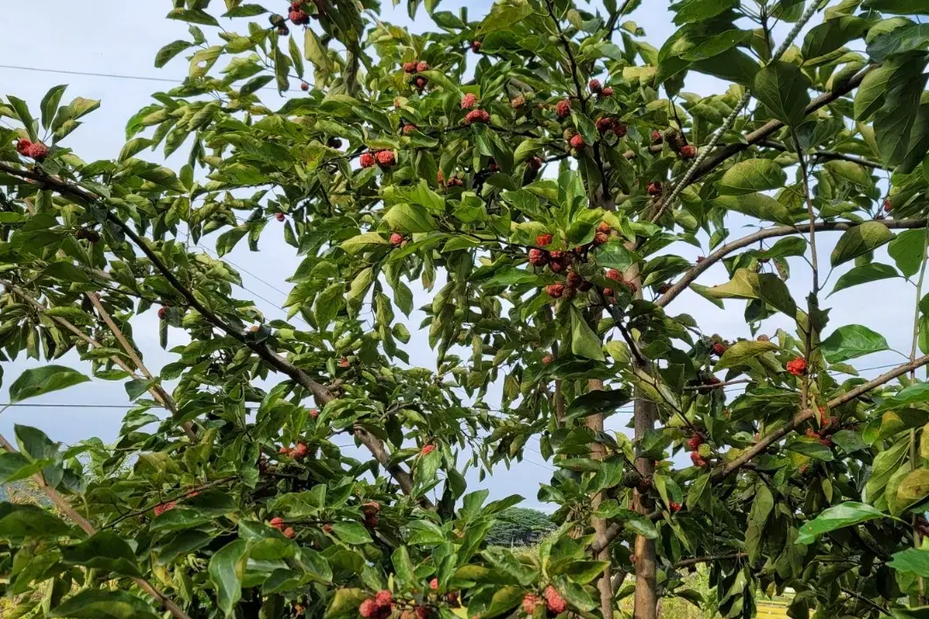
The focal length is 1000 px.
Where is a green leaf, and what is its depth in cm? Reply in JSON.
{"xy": [105, 606], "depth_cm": 97.5}
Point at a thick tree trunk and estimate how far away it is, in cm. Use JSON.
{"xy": [606, 608], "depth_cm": 176.0}
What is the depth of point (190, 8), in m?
1.775
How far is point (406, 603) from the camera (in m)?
1.253
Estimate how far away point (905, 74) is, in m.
1.048
